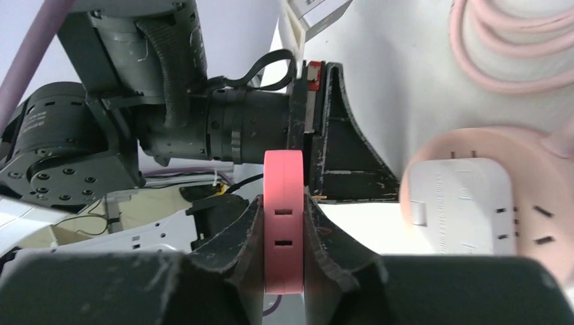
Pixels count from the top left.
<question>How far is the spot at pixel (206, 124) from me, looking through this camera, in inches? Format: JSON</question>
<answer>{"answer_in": 7.9}</answer>
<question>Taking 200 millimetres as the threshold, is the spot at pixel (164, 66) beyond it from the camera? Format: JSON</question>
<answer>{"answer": false}</answer>
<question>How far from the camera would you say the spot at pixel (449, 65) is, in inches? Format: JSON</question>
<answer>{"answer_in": 7.7}</answer>
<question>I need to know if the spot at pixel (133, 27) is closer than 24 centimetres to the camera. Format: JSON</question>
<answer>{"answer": true}</answer>
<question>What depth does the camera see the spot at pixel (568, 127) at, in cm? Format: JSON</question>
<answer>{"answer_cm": 13.9}</answer>
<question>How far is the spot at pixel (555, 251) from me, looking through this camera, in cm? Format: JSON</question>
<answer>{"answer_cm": 12.8}</answer>
